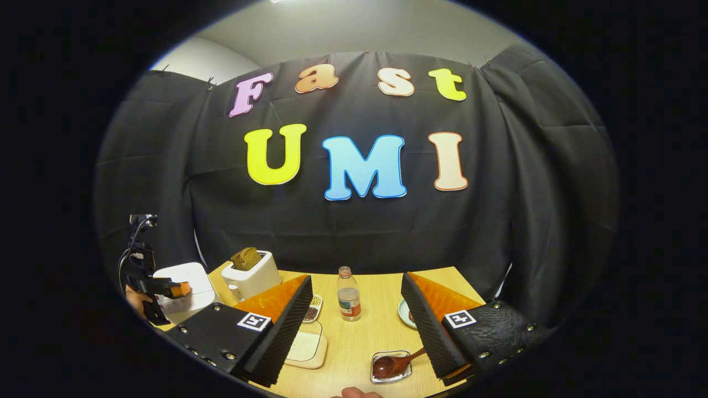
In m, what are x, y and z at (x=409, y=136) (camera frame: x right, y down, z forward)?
(0.244, -0.344, 0.755)

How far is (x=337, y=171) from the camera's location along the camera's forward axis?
767mm

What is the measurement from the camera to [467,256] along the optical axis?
76.2cm

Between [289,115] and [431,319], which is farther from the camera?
[289,115]

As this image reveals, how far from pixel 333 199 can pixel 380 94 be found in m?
0.64

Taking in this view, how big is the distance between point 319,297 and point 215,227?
0.72 meters

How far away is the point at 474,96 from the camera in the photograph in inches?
27.60

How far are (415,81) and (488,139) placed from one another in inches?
21.11

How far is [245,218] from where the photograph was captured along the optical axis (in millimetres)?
787

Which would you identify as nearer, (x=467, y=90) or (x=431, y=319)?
(x=431, y=319)

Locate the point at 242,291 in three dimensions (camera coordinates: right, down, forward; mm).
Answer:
(-363, 323, 417)

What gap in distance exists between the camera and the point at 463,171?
0.75 meters

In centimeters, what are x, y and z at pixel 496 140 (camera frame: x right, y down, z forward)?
(76.4, -38.4, 69.0)

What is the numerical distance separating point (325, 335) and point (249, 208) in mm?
726

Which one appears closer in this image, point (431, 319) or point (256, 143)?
point (431, 319)

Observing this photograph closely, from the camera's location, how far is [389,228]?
2.560 feet

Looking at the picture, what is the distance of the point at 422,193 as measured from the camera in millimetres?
765

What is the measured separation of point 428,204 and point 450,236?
0.712 feet

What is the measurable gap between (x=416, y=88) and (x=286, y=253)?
118.5 centimetres

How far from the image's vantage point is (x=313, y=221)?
788mm

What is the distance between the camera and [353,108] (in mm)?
753
